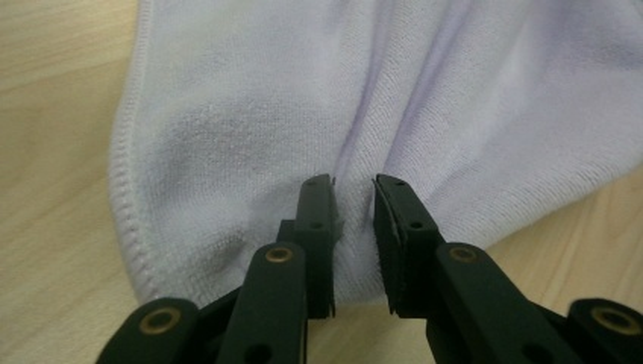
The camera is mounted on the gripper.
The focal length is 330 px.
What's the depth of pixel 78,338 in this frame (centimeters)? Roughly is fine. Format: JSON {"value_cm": 8}
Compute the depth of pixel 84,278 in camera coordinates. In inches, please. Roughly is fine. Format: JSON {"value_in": 4}
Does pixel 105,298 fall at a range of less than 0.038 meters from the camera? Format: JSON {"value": false}
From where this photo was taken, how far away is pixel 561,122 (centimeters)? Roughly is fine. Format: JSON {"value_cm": 14}
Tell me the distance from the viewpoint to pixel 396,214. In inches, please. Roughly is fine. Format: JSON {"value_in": 3}
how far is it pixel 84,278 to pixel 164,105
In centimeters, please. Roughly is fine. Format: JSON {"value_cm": 5}
